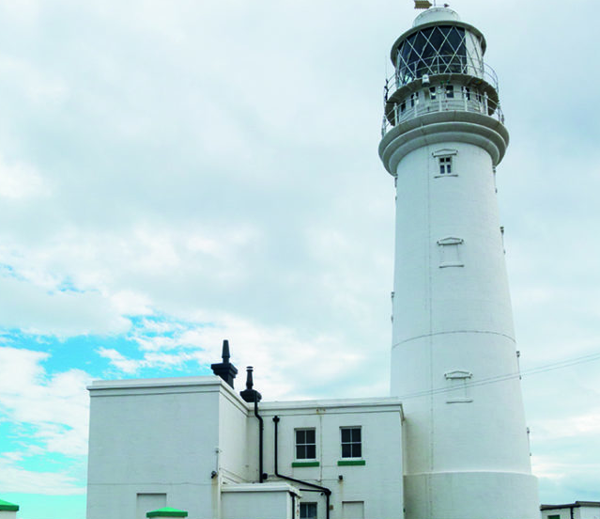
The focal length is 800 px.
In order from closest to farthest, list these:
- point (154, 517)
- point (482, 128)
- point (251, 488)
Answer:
point (154, 517)
point (251, 488)
point (482, 128)

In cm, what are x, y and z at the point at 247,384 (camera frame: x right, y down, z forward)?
(-181, 429, 2756)

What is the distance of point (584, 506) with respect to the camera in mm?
29117

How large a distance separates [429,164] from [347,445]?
10.3 metres

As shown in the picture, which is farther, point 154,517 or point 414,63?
point 414,63

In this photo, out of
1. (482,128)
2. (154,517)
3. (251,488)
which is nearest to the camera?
(154,517)

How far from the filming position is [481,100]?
29.6m

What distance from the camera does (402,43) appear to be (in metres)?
30.8

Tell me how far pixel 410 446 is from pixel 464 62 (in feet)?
46.0

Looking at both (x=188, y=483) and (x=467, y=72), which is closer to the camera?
(x=188, y=483)

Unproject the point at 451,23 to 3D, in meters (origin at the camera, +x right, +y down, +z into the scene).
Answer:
(5.65, -8.78, 29.85)

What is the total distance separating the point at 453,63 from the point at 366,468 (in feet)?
48.7

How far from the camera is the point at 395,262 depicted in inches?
1143

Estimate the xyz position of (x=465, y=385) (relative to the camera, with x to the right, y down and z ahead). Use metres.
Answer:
(5.40, 4.13, 26.07)

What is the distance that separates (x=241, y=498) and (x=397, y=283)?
31.9 ft

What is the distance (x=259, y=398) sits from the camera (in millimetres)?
27522

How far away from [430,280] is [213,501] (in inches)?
408

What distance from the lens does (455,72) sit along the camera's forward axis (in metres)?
29.3

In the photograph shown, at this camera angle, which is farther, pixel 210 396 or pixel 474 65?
pixel 474 65

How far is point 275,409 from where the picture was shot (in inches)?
1056

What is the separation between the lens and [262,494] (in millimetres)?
22935

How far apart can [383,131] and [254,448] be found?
41.7 ft

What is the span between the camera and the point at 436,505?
25122 millimetres
